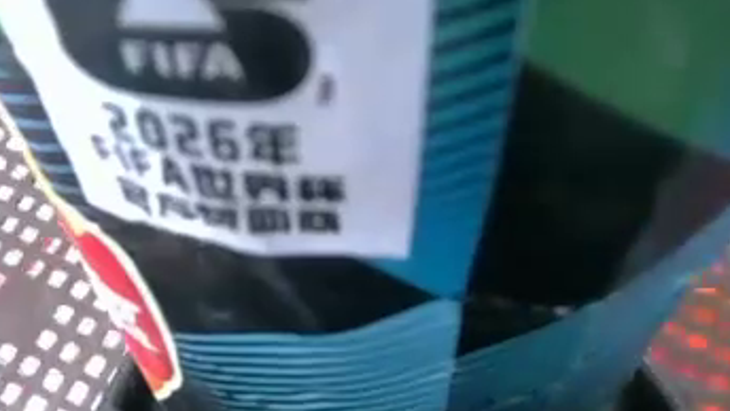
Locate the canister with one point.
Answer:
(334,181)

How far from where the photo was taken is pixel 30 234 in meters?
0.28

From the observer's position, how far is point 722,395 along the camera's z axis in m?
0.23

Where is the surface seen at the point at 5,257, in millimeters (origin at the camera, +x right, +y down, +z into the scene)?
(-146, 21, 274)

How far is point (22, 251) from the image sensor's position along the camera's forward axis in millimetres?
276

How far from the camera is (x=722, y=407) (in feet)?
0.77

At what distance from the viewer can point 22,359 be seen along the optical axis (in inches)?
10.16

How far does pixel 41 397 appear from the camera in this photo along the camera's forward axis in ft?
0.83

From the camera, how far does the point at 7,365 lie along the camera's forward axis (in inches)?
10.13

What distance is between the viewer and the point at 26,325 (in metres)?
0.26

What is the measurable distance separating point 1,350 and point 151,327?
24.3cm

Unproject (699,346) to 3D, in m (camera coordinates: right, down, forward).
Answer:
(0.114, 0.049, 0.245)
